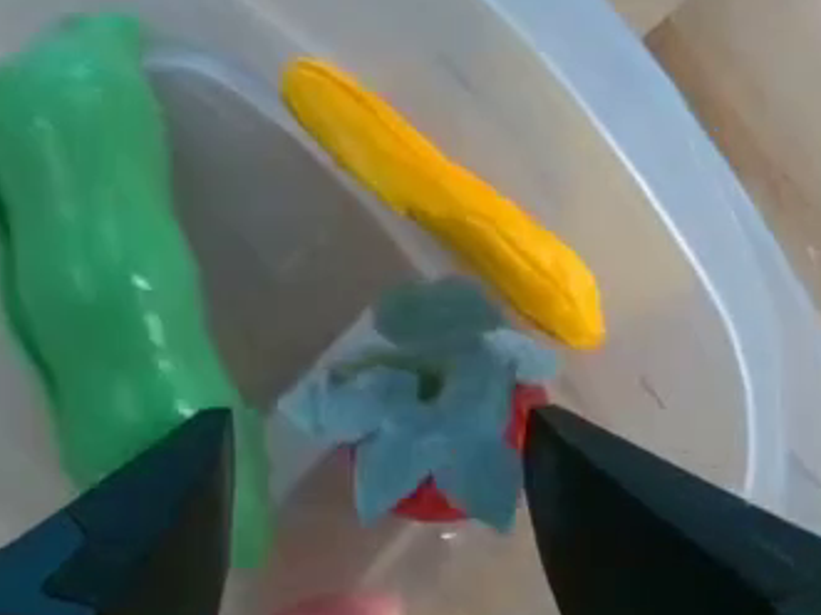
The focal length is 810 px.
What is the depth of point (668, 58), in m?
0.147
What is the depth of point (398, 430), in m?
0.121
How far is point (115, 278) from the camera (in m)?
0.114
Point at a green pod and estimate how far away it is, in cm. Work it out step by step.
Pixel: (68, 154)
Endpoints: (17, 336), (199, 281)
Apparent size = √((199 − 17)² + (336 − 281)²) = 190 px
Actual size ≈ 2.8 cm
Distance from the camera = focal length × actual size / apparent size = 810 × 2.8 / 190 = 11.9 cm
